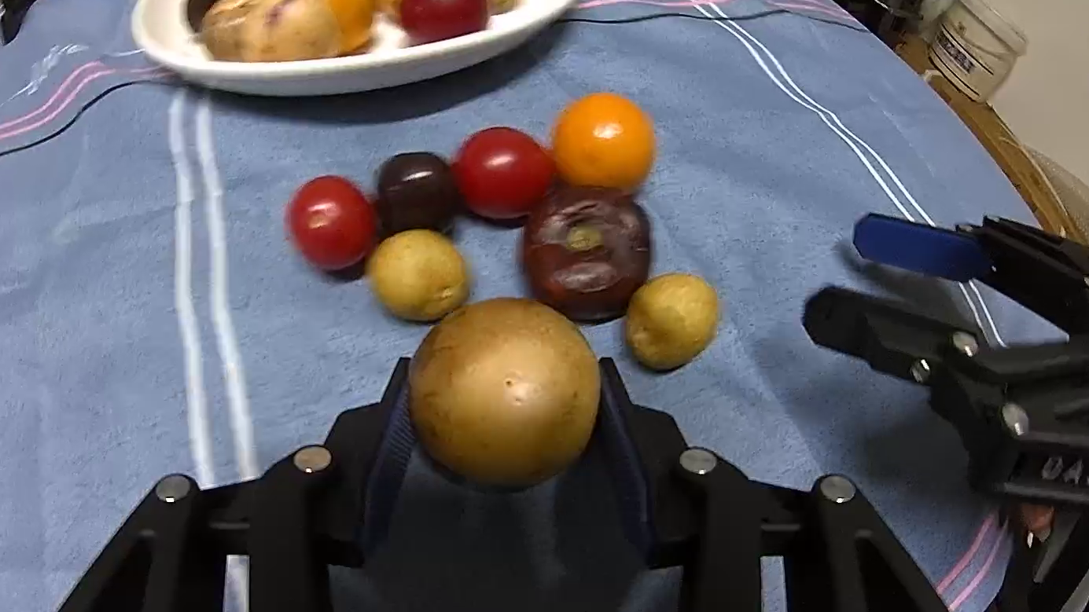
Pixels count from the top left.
The large round yellow-brown fruit at (505,379) — how wide is it in reality, in cm?
Answer:
4.2cm
Which is the more faraway one, the large round yellow-brown fruit at (505,379) or the blue cloth at (108,316)?
Answer:
the blue cloth
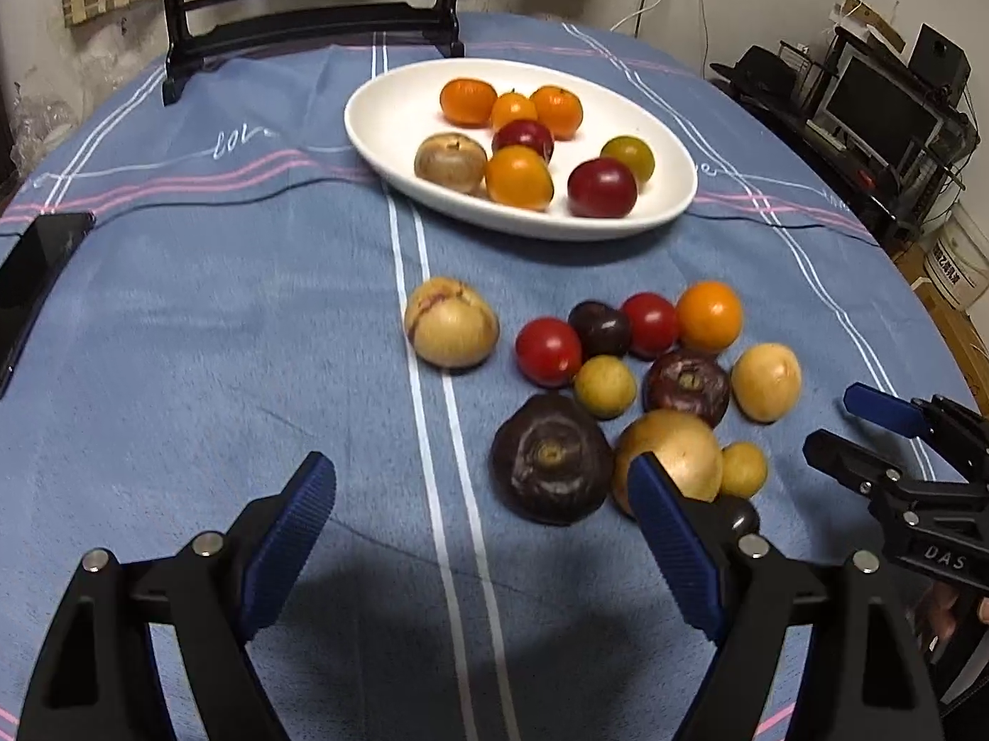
The dark fruit at (552,460) — how wide is it in reality, in cm?
Answer:
4.4cm
Which is the more faraway one, the white plate at (394,111) or the tan fruit at (449,322)?
Answer:
the white plate
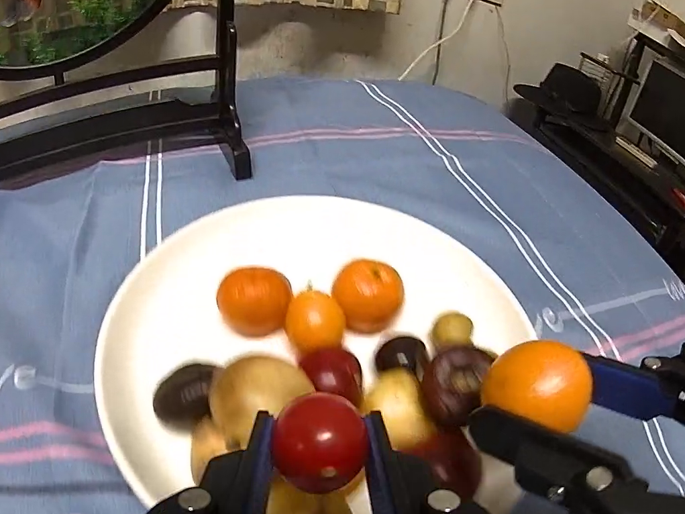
The small red tomato at (318,437) — how wide is it in reality, in cm?
Answer:
2.5cm
Which is the more faraway one, the small red tomato at (318,437) or the white plate at (162,319)?
Answer:
the white plate
